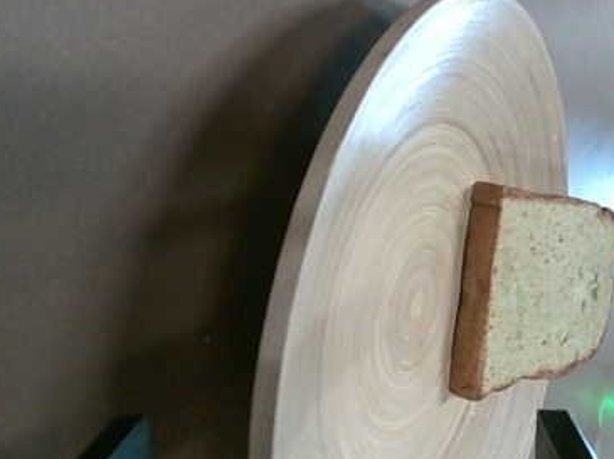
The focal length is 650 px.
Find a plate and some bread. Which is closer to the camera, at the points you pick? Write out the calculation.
Plate: at (350, 407), depth ≈ 26.5 cm
Bread: at (534, 306), depth ≈ 38.0 cm
Comparison: 26.5 < 38.0
Closer to the camera: plate
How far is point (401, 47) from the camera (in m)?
0.222
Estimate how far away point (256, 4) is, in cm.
21.0
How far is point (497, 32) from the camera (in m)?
0.304
